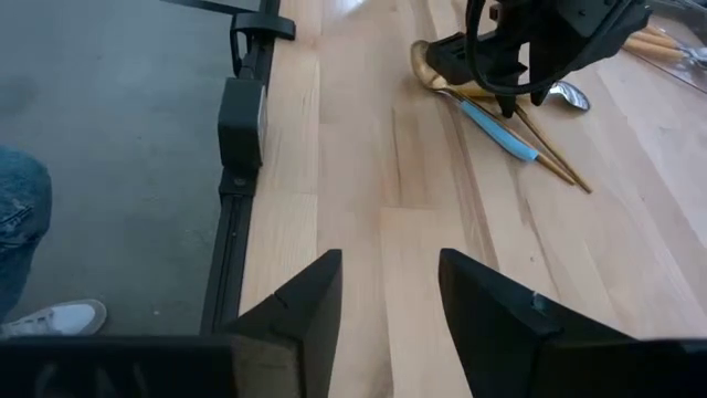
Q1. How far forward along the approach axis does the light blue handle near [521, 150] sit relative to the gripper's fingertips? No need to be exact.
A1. 9 inches

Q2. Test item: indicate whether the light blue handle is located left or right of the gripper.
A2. Right

